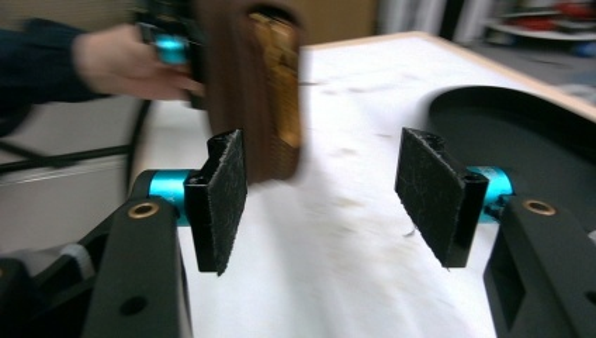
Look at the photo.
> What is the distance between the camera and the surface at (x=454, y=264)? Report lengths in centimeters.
8.2 cm
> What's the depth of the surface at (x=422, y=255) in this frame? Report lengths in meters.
0.223 m
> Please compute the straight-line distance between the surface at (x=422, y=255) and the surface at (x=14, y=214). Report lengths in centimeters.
141.4 cm
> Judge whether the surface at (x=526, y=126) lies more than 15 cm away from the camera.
yep
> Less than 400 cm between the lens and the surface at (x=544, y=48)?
yep
